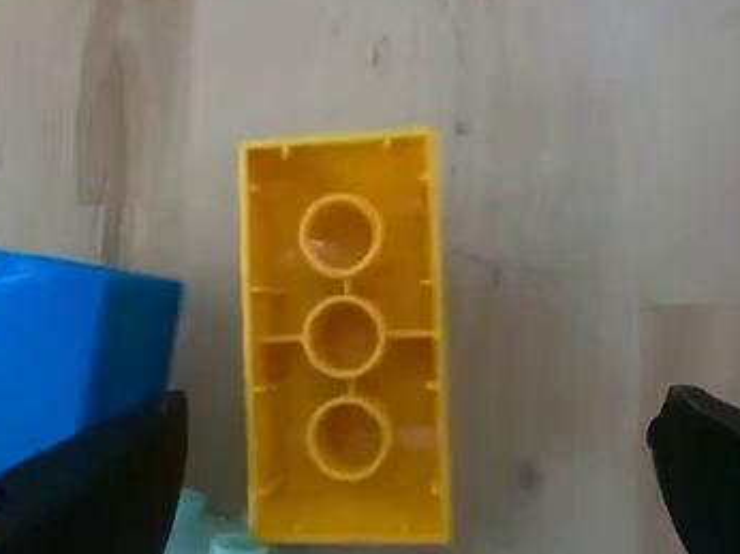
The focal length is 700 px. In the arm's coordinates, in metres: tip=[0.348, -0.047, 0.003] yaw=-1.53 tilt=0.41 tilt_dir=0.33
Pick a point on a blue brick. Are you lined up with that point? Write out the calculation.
Blue brick: at (28, 364)
Where the gripper would land: (419, 415)
Offset right in the image ≈ -0.060 m
Offset up in the image ≈ 0.008 m
Image right, in the arm's axes = (cos(yaw), sin(yaw)) = (cos(-1.53), sin(-1.53)) = (0.041, -0.999)
Image up, in the arm's axes = (-sin(yaw), cos(yaw)) = (0.999, 0.041)
Move = offset right × image right + offset up × image up = -0.060 × (0.041, -0.999) + 0.008 × (0.999, 0.041) = (0.006, 0.060) m
Goal = tip + move = (0.348, -0.047) + (0.006, 0.060) = (0.354, 0.013) m
Length of the move = √(0.006² + 0.060²) = 0.060 m
Lined up (within 0.02 m)? 0.060 ≥ 0.02, so no
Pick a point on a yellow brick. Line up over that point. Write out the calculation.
Yellow brick: at (345, 343)
Where the gripper would land: (419, 415)
Offset right in the image ≈ -0.012 m
Offset up in the image ≈ 0.011 m
Image right, in the arm's axes = (cos(yaw), sin(yaw)) = (cos(-1.53), sin(-1.53)) = (0.041, -0.999)
Image up, in the arm's axes = (-sin(yaw), cos(yaw)) = (0.999, 0.041)
Move = offset right × image right + offset up × image up = -0.012 × (0.041, -0.999) + 0.011 × (0.999, 0.041) = (0.010, 0.012) m
Goal = tip + move = (0.348, -0.047) + (0.010, 0.012) = (0.358, -0.035) m
Length of the move = √(0.010² + 0.012²) = 0.016 m
Lined up before moving (within 0.02 m)? 0.016 < 0.02, so yes
